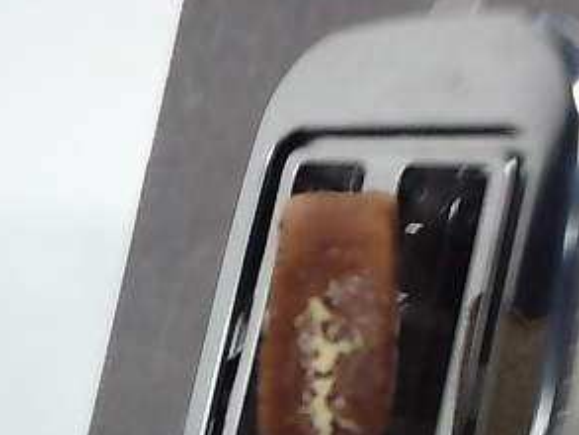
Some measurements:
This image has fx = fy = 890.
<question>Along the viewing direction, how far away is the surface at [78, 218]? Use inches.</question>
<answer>27.9 in</answer>
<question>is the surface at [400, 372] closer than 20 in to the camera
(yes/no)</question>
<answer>yes</answer>
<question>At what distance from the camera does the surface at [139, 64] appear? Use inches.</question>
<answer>29.5 in</answer>
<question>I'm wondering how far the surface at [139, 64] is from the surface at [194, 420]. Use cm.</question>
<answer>44.5 cm</answer>
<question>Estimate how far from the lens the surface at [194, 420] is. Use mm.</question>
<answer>365 mm</answer>
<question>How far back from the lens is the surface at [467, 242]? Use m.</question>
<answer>0.293 m</answer>
